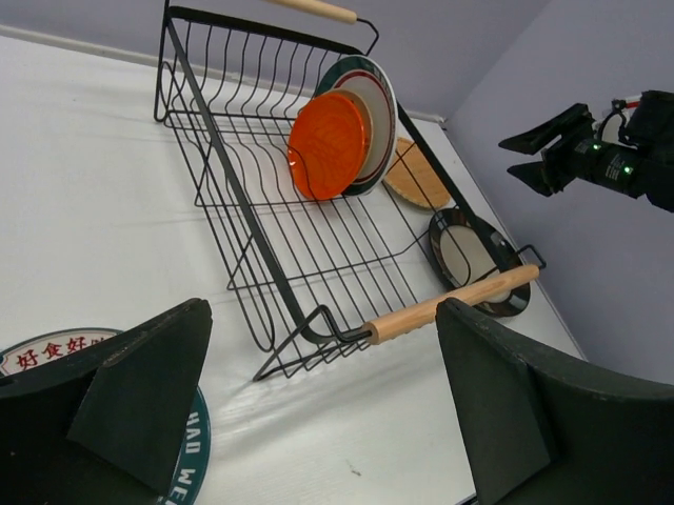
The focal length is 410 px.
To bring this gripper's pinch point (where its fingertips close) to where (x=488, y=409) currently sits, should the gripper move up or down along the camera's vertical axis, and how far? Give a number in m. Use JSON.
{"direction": "down", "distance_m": 0.022}

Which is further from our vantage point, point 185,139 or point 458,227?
point 458,227

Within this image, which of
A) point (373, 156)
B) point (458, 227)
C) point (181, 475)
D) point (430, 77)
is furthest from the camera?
point (430, 77)

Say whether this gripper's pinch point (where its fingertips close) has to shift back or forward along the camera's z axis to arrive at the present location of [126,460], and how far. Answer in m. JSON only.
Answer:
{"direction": "back", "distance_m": 0.058}

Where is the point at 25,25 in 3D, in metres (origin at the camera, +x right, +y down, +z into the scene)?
(-0.423, -0.314, 0.551)

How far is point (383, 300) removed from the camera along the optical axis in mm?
584

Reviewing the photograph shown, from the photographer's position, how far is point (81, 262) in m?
0.41

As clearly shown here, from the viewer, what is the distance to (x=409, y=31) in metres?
0.77

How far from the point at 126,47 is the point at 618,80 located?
2.737 feet

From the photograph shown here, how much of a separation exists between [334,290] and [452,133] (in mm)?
667

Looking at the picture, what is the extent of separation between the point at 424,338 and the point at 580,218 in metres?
0.45

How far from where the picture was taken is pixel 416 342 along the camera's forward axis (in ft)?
1.88

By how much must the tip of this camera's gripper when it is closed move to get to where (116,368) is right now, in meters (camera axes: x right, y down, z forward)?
(-0.042, 0.007, -0.062)

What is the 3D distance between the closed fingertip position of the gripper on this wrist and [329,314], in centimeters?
14.6

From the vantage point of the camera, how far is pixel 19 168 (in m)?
0.44

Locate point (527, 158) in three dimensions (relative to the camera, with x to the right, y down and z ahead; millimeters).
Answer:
(400, -214, 876)

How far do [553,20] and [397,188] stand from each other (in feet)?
1.64

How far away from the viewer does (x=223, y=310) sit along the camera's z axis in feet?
1.51

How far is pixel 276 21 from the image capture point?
2.196 feet

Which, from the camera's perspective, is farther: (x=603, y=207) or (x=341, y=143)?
(x=603, y=207)

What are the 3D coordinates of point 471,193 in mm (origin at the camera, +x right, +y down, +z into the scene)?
(282, -140, 884)

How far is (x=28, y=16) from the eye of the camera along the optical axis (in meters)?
0.55

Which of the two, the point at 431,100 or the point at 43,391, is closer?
the point at 43,391

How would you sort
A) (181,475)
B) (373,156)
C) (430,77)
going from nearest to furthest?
(181,475) → (373,156) → (430,77)

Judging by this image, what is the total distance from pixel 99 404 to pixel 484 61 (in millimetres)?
1022

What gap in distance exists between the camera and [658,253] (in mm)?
696

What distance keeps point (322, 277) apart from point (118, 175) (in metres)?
0.28
